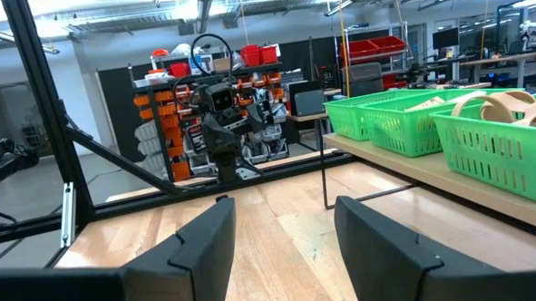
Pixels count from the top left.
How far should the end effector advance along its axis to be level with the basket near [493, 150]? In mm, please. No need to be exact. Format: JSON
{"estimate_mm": 117}
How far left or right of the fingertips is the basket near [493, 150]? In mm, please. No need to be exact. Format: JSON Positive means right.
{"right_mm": 173}
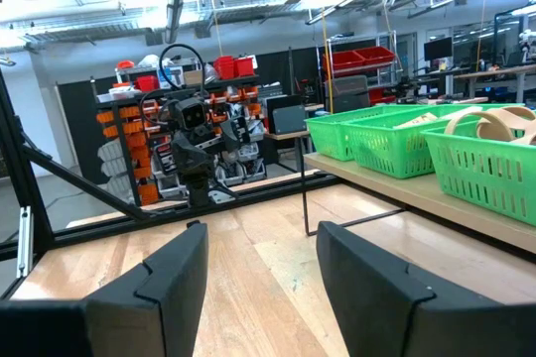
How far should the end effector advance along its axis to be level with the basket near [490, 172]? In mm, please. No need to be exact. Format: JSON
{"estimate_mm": 117}
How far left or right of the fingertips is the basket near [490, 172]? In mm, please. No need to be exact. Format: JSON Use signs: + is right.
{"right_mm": 173}
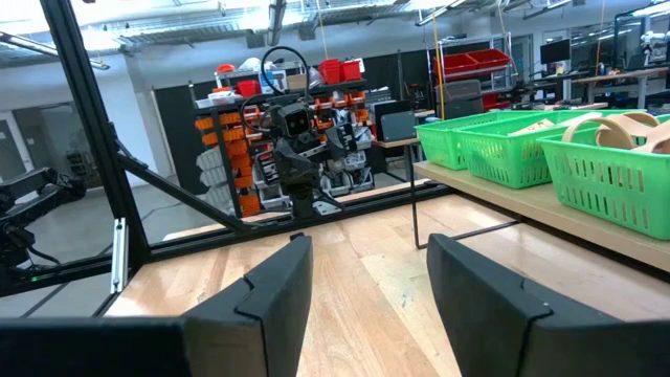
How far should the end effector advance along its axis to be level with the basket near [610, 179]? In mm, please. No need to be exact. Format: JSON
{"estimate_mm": 117}
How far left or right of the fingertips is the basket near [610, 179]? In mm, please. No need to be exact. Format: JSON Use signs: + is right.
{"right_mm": 172}
